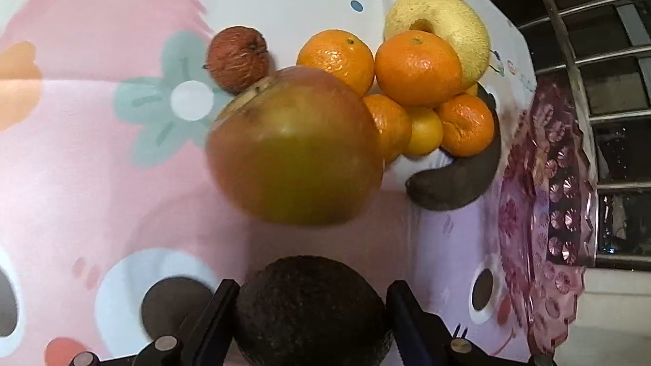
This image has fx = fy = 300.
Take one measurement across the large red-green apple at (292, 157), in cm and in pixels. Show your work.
True span ≈ 5.7 cm
Endpoints: (229, 200), (366, 109)
Span in the image = √((366 - 229)² + (200 - 109)²) = 164 px
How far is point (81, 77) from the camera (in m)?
0.10
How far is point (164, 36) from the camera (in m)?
0.12
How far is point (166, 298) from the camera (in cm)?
12.3
